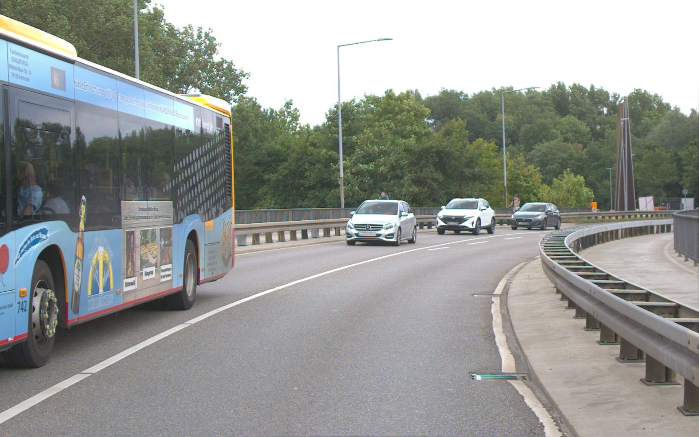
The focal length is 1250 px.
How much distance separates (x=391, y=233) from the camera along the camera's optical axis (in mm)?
41399

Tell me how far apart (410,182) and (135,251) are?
216 ft

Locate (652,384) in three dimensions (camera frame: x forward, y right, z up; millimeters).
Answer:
(9457, 2311, -1282)

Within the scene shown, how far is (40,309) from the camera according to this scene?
417 inches

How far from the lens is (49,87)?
35.8ft

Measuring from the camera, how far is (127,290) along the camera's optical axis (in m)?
13.2

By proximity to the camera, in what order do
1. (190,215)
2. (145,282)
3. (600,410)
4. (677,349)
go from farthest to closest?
(190,215) > (145,282) > (600,410) > (677,349)

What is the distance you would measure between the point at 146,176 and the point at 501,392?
342 inches

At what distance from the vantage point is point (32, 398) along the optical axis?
9.13 meters

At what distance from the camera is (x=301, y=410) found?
9.03 meters

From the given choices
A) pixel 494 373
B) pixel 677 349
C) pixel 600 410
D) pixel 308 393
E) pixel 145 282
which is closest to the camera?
pixel 677 349

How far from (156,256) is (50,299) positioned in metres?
3.61

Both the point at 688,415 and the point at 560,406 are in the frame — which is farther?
the point at 560,406

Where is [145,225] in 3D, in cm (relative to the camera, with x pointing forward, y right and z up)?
(1397, -226, -13)

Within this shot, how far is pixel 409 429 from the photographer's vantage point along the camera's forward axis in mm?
8400

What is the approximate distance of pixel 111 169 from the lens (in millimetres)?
19516

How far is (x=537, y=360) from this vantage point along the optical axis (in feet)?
38.3

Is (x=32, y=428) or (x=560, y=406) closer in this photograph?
(x=32, y=428)

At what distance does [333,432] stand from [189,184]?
897cm

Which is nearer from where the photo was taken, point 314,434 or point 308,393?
point 314,434

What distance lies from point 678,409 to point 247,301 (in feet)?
35.1

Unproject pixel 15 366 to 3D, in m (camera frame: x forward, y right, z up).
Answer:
(11.01, -2.93, -1.33)

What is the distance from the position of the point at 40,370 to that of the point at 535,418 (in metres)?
4.36
